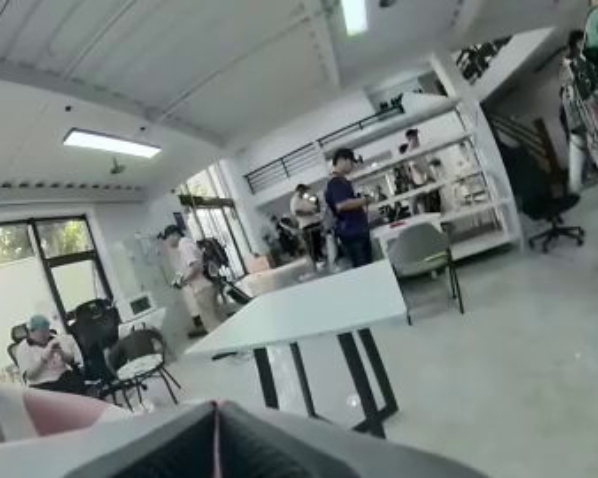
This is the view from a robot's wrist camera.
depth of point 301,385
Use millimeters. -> Roughly 1293 millimeters
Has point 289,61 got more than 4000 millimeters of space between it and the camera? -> No
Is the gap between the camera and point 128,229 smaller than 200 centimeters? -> No
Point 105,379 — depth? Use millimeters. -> Roughly 1867 millimeters
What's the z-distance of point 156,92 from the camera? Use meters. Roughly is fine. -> Roughly 2.37 meters
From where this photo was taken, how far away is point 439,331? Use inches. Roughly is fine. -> Roughly 77 inches
